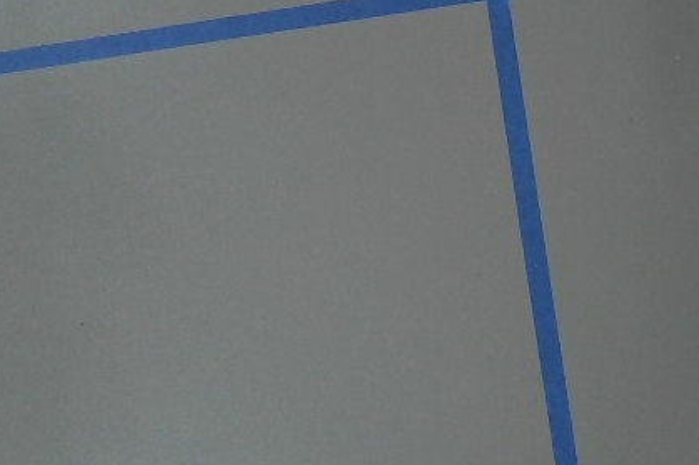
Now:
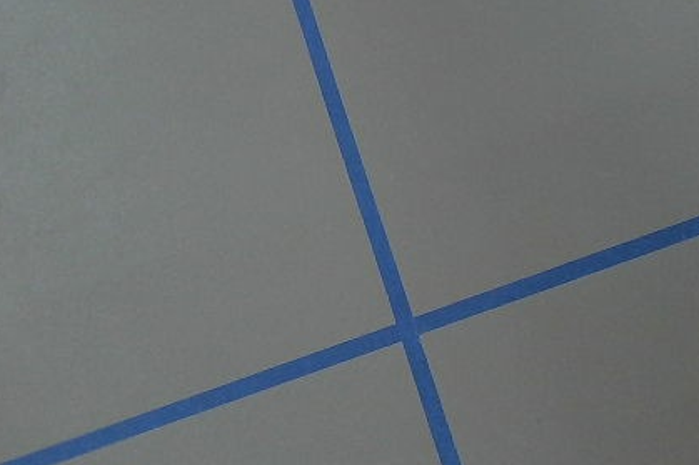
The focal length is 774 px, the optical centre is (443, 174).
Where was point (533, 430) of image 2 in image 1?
[623, 130]
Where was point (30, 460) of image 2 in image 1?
[10, 60]
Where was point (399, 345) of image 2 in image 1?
[483, 4]
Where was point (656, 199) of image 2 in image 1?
out of view
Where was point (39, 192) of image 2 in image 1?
out of view
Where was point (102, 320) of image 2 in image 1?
out of view
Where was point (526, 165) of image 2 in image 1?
out of view
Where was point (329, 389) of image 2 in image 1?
[388, 40]
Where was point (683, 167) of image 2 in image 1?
out of view
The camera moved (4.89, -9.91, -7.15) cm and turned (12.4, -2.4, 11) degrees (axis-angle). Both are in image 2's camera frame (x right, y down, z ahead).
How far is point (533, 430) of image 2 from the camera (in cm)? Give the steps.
Match in image 1: (623, 130)
Lens distortion: small
Without the rotation = (623, 130) rotated by (-12.4, 2.4, -11) degrees = (663, 260)
Parallax in y = 260 - 430 = -170 px
Pixels from centre = 260 - 174 = 86 px
Depth = (focal length * move down - pixels from centre * move ahead) / parallax = (774 * (-9.91) - 86 * (-7.15)) / (-170) = (-7670.34 - (-614.9)) / (-170) = -7055.44 / (-170) = 41.5 cm
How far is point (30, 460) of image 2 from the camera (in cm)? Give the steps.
Match in image 1: (10, 60)
Lens distortion: small
Without the rotation = (10, 60) rotated by (-12.4, 2.4, -11) degrees = (53, 308)
Parallax in y = 308 - 460 = -152 px
Pixels from centre = 308 - 174 = 134 px
Depth = (focal length * move down - pixels from centre * move ahead) / parallax = (774 * (-9.91) - 134 * (-7.15)) / (-152) = (-7670.34 - (-958.1)) / (-152) = -6712.24 / (-152) = 44.2 cm
